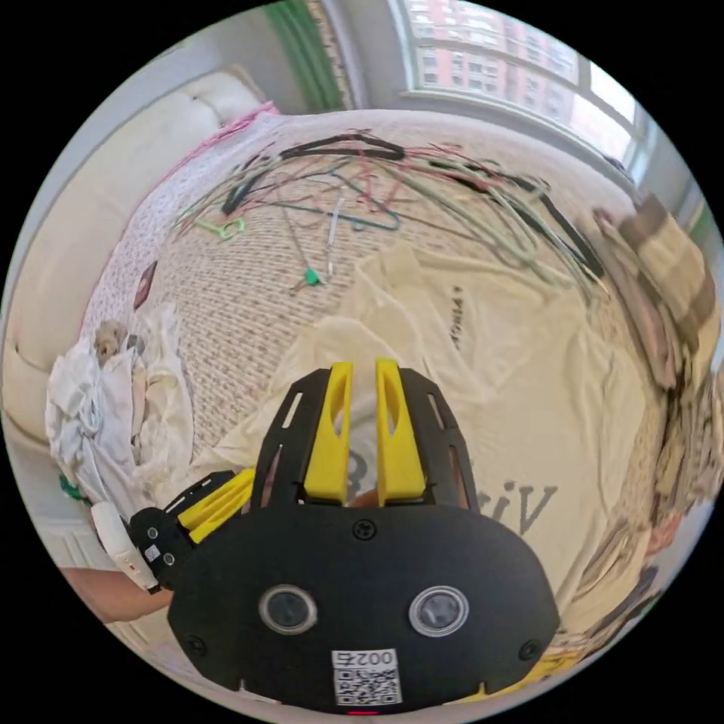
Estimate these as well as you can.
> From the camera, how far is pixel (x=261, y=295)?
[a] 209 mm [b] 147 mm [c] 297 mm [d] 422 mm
c
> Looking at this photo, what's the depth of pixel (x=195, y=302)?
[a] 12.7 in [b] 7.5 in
a
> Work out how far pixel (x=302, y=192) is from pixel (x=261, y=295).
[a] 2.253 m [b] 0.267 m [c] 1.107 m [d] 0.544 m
b
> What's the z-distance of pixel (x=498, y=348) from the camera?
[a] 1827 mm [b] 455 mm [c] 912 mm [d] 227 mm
d
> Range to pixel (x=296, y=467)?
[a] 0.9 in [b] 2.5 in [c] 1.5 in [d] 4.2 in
b
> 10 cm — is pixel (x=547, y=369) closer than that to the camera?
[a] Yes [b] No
b
